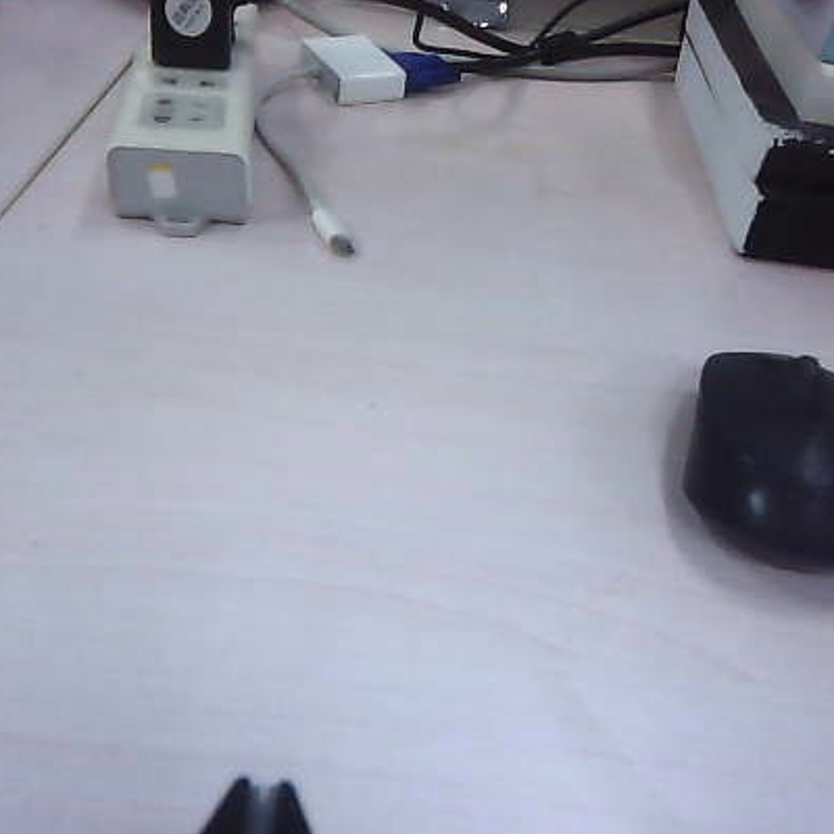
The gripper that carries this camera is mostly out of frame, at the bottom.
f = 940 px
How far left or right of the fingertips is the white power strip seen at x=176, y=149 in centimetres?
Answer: left: 6.5 centimetres
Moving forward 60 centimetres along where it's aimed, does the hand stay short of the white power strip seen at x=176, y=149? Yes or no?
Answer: no
